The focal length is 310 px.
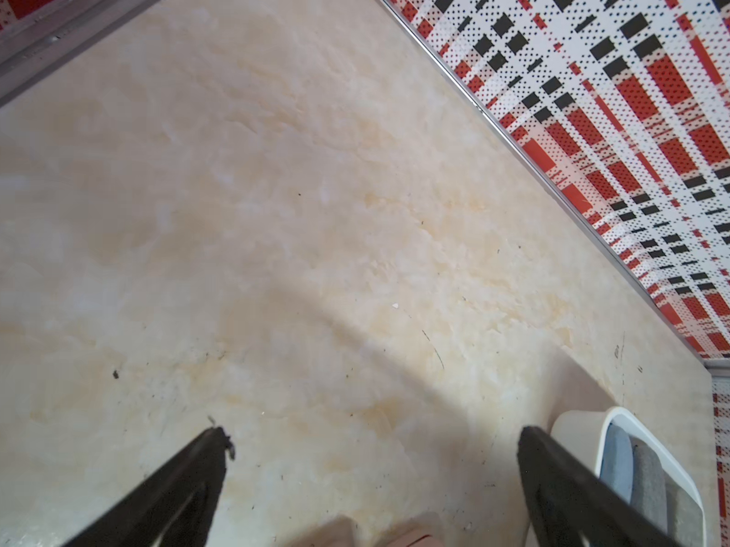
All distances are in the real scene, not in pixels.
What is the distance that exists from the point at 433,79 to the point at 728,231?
53.1 cm

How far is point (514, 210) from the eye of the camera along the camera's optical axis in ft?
1.461

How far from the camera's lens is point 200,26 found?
276mm

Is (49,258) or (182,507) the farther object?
(49,258)

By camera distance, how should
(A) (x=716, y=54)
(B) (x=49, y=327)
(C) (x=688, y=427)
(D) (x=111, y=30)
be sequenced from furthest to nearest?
1. (C) (x=688, y=427)
2. (A) (x=716, y=54)
3. (D) (x=111, y=30)
4. (B) (x=49, y=327)

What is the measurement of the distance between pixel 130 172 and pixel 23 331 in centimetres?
11.6

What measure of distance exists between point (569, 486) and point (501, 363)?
331 mm

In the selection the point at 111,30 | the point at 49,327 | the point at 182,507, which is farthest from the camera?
the point at 111,30

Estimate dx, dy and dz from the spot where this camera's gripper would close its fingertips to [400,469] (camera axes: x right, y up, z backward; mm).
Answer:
(32, -120, -190)

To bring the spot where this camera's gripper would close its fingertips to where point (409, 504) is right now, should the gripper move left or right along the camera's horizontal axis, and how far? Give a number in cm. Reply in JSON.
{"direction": "right", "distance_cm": 4.0}

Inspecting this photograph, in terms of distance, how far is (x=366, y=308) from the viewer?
30.1 cm

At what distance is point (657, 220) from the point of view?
1.740 ft

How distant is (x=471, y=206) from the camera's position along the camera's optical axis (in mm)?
403

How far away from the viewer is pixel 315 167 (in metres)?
0.304

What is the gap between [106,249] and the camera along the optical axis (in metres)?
0.214

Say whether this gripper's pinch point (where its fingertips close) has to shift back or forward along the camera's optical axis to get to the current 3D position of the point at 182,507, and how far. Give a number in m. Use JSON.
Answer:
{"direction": "back", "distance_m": 0.018}

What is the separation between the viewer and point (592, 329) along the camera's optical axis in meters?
0.486

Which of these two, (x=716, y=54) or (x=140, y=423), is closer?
(x=140, y=423)

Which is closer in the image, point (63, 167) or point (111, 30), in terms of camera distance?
point (63, 167)

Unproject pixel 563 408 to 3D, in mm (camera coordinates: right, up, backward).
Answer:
(268, -171, -413)

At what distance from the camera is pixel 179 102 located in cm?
25.4

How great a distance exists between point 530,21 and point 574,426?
0.476m

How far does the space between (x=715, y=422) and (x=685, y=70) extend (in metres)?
0.722

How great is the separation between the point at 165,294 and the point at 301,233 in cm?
11.6

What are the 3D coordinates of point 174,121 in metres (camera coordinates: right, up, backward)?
(-0.155, 0.116, -0.250)

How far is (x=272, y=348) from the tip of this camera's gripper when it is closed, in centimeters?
17.5

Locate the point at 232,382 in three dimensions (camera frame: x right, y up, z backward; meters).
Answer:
(-0.100, -0.077, -0.235)
